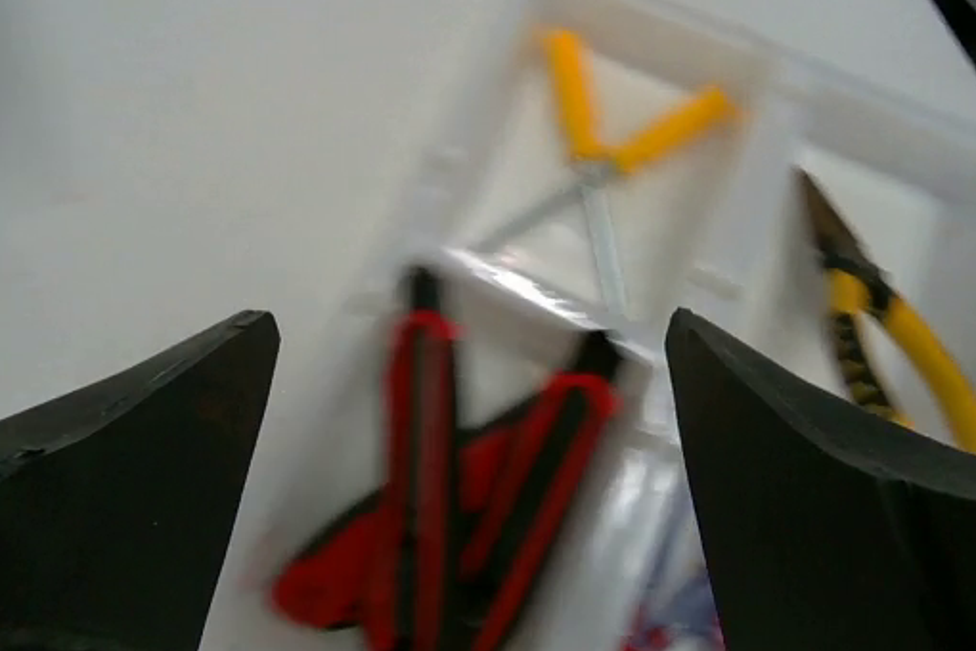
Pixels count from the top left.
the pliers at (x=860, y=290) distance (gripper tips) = 21.2 cm
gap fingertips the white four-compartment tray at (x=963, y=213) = 30.0 cm
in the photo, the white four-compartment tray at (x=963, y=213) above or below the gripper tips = above
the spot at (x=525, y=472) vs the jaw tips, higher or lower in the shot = lower
